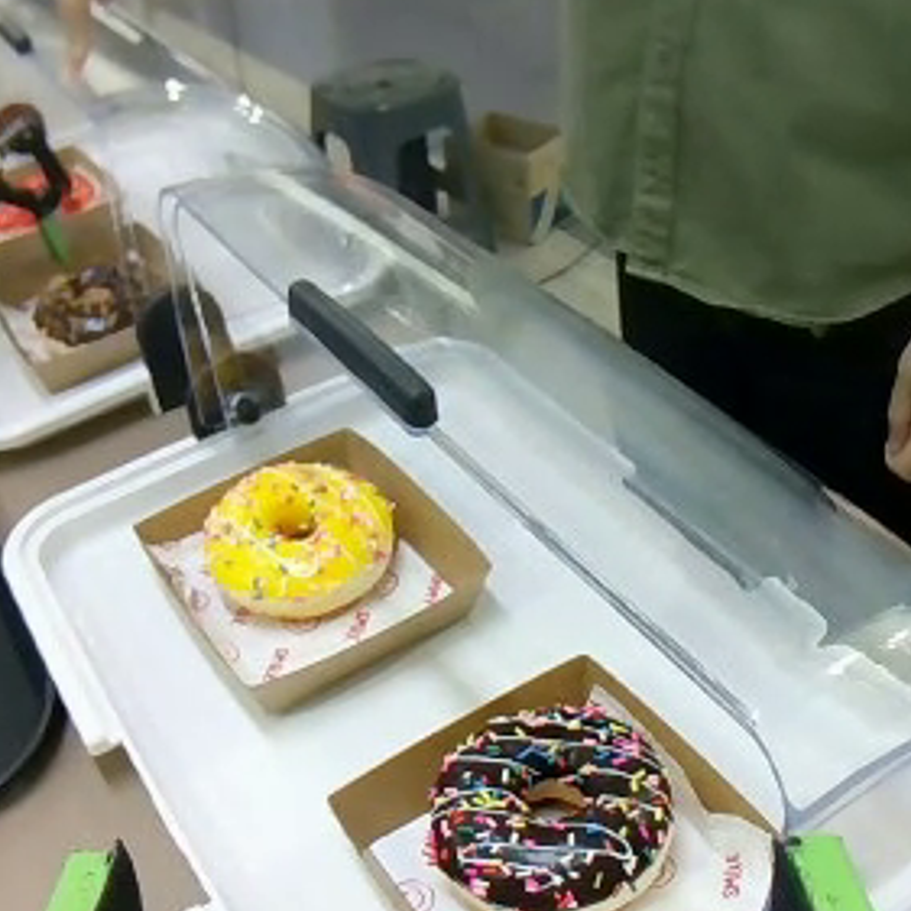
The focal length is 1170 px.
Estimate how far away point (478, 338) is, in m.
0.568
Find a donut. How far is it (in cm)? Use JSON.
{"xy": [533, 860], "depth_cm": 41.6}
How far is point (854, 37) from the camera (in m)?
0.535
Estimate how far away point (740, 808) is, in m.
0.449
